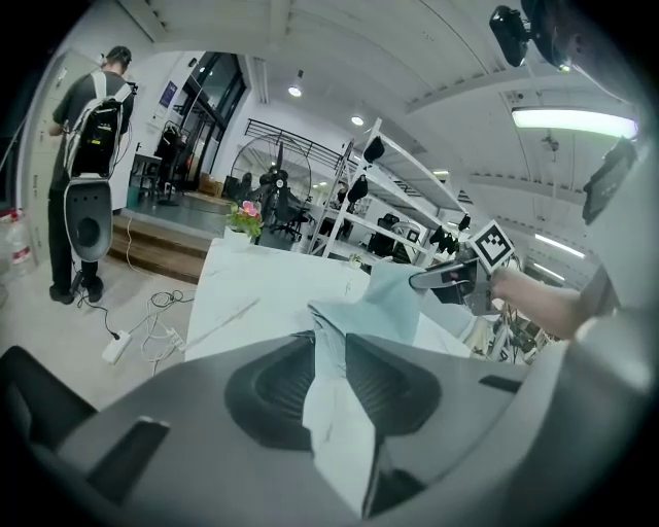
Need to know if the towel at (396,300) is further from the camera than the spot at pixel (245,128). nope
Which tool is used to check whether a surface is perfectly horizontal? a spirit level
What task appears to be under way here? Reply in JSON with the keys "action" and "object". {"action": "handling, possibly folding or spreading", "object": "light blue cloth"}
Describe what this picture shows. A wide-angle view from a gripper holding a light blue cloth over a white table, with another gripper also at the cloth and a person standing at the left of a large, bright room.
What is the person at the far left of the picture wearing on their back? a backpack
